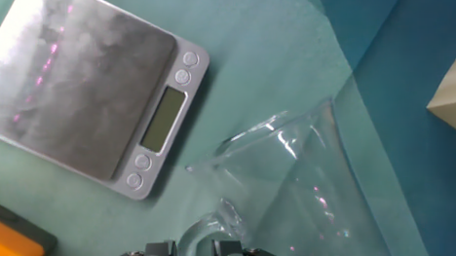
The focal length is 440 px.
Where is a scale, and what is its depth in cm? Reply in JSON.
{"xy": [87, 81], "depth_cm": 27.0}
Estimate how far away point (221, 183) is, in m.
0.287
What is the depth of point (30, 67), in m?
0.268
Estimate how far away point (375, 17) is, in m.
0.306
